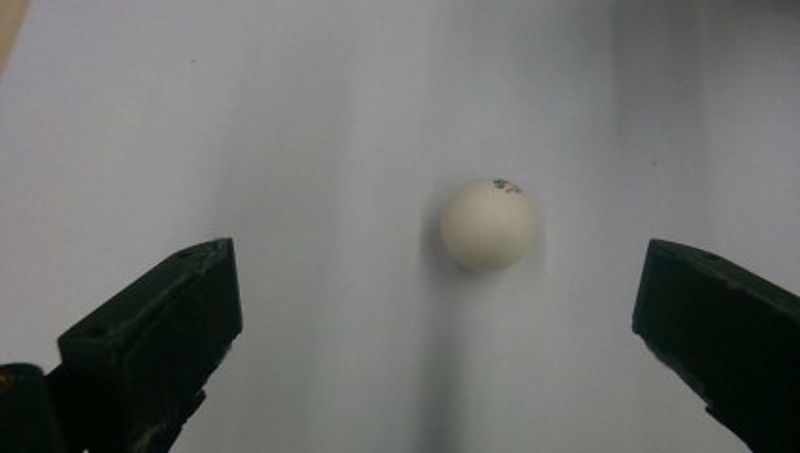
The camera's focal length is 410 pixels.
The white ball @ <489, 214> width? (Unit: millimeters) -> About 38mm.
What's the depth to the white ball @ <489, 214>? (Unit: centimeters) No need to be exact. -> About 16cm.
